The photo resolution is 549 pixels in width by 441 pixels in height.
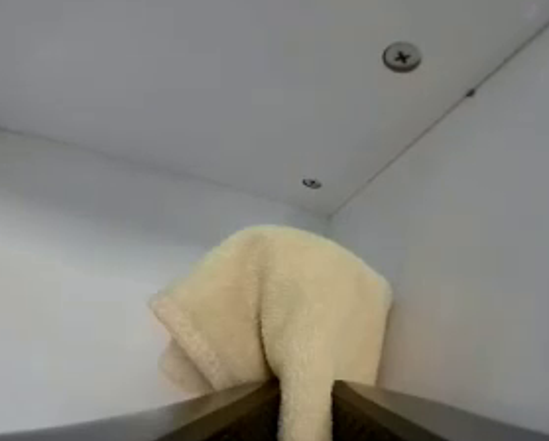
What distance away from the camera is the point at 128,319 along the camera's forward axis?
0.23 metres

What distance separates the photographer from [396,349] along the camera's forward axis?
11.7cm

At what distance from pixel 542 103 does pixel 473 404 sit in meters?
0.10

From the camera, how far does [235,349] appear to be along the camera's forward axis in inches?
4.11

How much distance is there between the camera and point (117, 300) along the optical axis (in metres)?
0.24

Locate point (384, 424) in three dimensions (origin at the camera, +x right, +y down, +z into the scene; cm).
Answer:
(2.8, 5.3, 6.4)

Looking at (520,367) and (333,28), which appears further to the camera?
(333,28)

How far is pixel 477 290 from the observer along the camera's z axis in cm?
8.1

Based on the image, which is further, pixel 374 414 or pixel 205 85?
pixel 205 85

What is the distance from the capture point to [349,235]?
218 millimetres

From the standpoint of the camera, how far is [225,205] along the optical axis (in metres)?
0.27

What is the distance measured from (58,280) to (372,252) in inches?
10.12

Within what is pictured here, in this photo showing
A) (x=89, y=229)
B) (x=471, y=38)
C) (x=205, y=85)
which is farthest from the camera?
(x=89, y=229)

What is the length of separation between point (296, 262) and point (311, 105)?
8.2cm

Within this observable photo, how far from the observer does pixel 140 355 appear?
0.742 ft

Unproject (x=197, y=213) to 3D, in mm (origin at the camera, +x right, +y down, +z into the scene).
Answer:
(-68, -6, 265)

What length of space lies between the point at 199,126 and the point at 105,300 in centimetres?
16.4

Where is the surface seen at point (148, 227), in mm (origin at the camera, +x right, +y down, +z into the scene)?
(-111, 5, 256)

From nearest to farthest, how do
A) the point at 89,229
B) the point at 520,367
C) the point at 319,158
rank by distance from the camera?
the point at 520,367
the point at 319,158
the point at 89,229

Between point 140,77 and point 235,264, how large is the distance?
0.12 metres

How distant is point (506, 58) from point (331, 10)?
67 millimetres

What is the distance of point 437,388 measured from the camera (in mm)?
84
